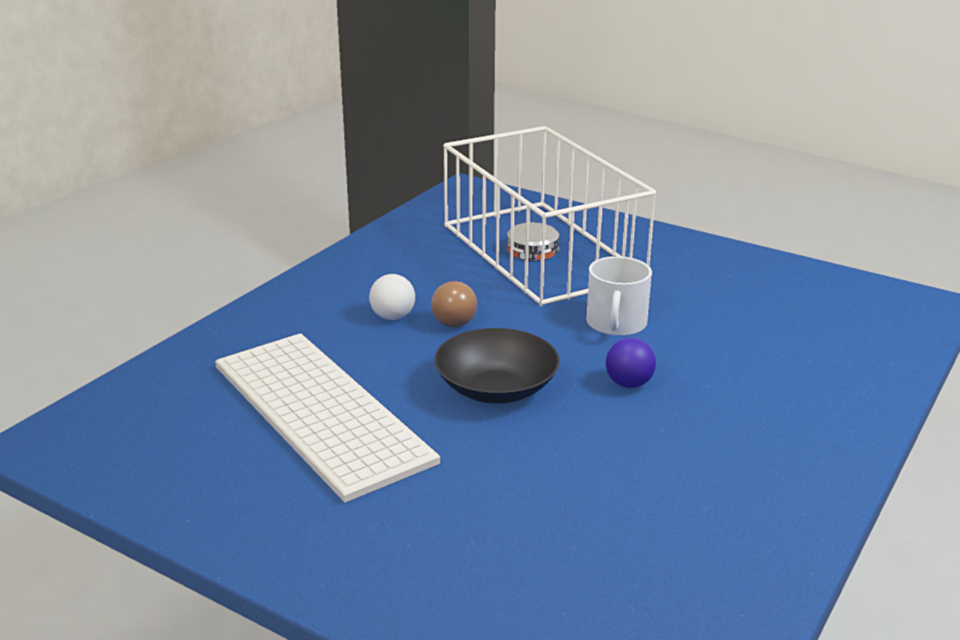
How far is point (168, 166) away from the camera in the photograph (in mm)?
4197

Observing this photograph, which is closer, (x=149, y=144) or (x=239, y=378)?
(x=239, y=378)

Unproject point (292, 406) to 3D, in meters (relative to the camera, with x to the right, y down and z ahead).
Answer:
(-0.238, 0.110, 1.407)

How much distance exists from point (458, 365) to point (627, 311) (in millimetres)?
266

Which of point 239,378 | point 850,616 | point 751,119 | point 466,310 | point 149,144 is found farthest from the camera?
point 751,119

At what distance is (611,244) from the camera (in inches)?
73.79

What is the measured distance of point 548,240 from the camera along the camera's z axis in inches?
71.07

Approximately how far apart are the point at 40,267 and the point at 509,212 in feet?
6.67

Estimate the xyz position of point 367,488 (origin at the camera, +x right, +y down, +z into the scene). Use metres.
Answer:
(-0.129, 0.194, 1.275)

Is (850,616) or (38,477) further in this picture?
(850,616)

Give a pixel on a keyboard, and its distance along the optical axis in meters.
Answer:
(327,417), 1.386 meters

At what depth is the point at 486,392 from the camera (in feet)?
4.56

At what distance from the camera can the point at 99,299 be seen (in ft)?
10.70

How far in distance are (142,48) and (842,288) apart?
10.019 feet

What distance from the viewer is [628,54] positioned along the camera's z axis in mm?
4670

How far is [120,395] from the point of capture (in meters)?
1.46

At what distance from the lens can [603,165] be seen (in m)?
1.80

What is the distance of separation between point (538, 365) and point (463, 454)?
0.20m
